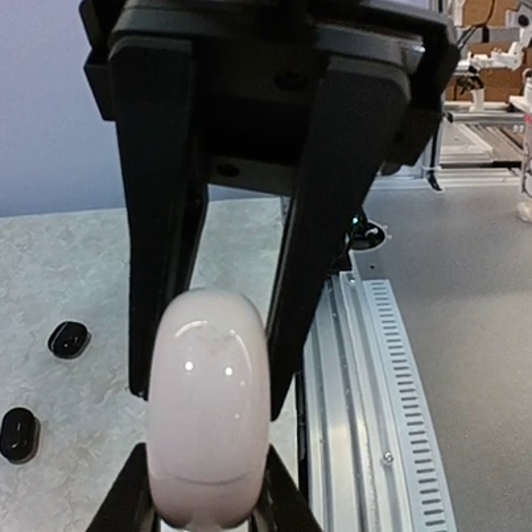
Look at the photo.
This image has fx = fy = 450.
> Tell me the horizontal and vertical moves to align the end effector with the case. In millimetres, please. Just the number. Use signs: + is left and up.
[-1, 35]
